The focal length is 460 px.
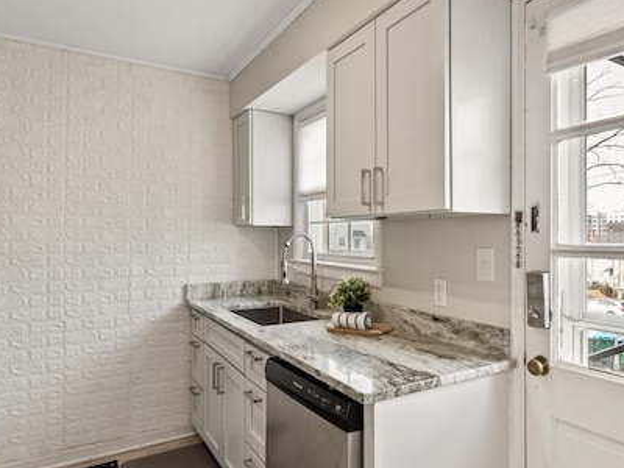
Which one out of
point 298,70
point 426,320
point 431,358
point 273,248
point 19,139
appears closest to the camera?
point 431,358

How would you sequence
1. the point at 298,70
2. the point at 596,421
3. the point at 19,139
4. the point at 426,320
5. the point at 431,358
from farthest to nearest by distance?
1. the point at 19,139
2. the point at 298,70
3. the point at 426,320
4. the point at 431,358
5. the point at 596,421

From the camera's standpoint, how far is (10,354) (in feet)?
9.29

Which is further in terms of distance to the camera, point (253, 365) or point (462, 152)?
point (253, 365)

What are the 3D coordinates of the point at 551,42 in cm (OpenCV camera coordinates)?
(79, -63, 147)

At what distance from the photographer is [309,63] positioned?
7.65 ft

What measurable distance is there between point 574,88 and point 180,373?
2.91 m

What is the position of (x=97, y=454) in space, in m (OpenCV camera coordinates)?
(-1.34, 1.40, 2.98)

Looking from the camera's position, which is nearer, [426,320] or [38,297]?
[426,320]

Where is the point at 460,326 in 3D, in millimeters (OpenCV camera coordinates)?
(598, 371, 1766)

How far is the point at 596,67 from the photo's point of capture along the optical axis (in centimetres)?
138

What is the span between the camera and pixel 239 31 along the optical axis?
2.72 metres

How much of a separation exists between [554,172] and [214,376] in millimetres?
2108

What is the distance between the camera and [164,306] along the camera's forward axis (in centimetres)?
321

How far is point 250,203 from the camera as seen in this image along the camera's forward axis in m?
3.17

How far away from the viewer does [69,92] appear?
118 inches

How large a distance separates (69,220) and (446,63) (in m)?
2.49

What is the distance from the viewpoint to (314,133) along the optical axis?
312 cm

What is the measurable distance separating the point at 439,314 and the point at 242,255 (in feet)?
6.27

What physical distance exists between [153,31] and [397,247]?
6.12ft

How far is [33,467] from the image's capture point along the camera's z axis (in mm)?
2838

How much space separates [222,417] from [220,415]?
0.03 metres

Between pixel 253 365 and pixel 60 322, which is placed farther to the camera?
pixel 60 322
